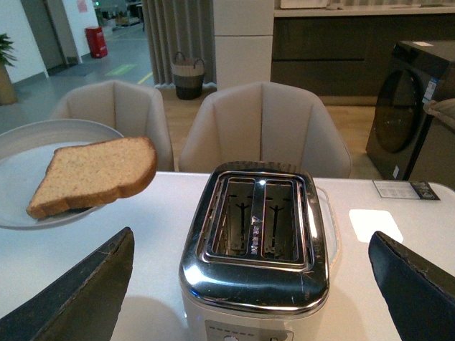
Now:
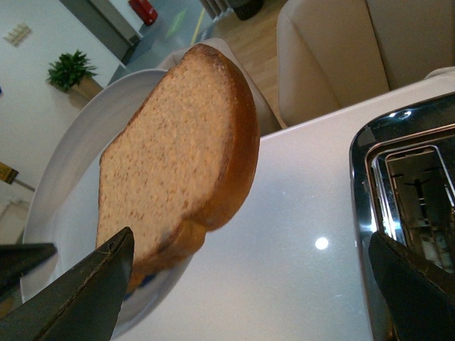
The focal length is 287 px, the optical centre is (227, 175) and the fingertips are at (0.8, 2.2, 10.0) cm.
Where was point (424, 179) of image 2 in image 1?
[246, 204]
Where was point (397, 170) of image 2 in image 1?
[233, 192]
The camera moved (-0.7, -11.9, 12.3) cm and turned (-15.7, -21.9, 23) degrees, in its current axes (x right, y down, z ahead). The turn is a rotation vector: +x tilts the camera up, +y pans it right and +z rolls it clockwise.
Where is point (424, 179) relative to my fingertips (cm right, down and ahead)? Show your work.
Same point in image 1: (246, 204)
Lens distortion: small
Without the rotation = (246, 204) rotated by (15.7, 21.9, -23) degrees = (358, 90)
Disparity in y = 90 − 179 = -89 px
Pixels from centre = 90 − 175 = -85 px
Depth = (focal length × move down − pixels from centre × move ahead) ÷ disparity = (287 × (-11.9) − (-85) × 12.3) ÷ (-89) = (-3415.3 − (-1045.5)) ÷ (-89) = -2369.8 ÷ (-89) = 26.6 cm
Right of the camera ≈ 18.5 cm
Down from the camera ≈ 0.4 cm
From the fingertips = (right, down, depth) − fingertips = (18.5, 0.4, 26.6) − (0.8, 2.2, 10.0) = (17.7, -1.8, 16.6) cm
Between the fingers? no
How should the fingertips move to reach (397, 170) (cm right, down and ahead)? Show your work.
Same point in image 1: (233, 192)
Lens distortion: small
Without the rotation = (233, 192) rotated by (15.7, 21.9, -23) degrees = (339, 83)
Disparity in y = 83 − 170 = -87 px
Pixels from centre = 83 − 175 = -92 px
Depth = (focal length × move down − pixels from centre × move ahead) ÷ disparity = (287 × (-11.9) − (-92) × 12.3) ÷ (-87) = (-3415.3 − (-1131.6)) ÷ (-87) = -2283.7 ÷ (-87) = 26.2 cm
Right of the camera ≈ 15.7 cm
Down from the camera ≈ -0.4 cm
From the fingertips = (right, down, depth) − fingertips = (15.7, -0.4, 26.2) − (0.8, 2.2, 10.0) = (14.9, -2.6, 16.2) cm
Between the fingers? no
